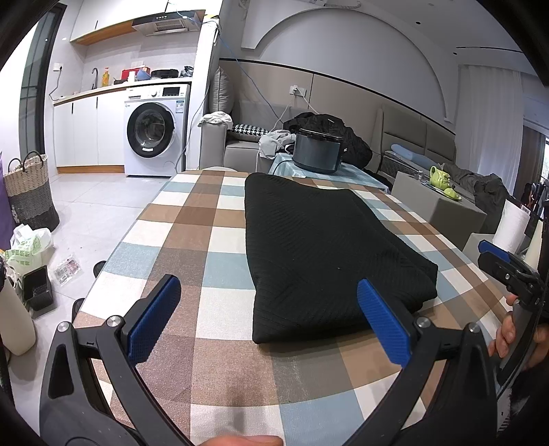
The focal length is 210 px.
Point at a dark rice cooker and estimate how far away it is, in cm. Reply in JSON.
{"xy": [317, 152], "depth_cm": 114.4}
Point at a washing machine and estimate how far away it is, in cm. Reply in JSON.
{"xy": [156, 136], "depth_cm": 176.7}
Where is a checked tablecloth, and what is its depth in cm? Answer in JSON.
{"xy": [205, 247], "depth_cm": 31.2}
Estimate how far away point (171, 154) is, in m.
1.851
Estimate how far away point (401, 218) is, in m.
0.524
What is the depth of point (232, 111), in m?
2.250
